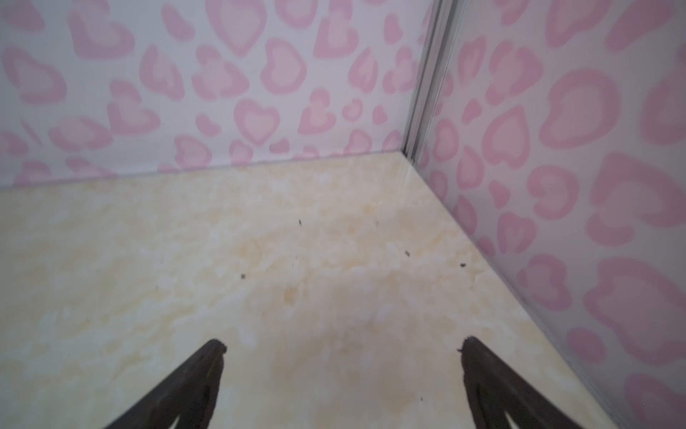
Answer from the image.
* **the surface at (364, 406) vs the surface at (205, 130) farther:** surface at (205, 130)
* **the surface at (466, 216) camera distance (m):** 0.41
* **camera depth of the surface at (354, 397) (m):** 0.20
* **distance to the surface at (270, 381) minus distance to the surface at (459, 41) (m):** -0.17
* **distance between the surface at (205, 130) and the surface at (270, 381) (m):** 0.37
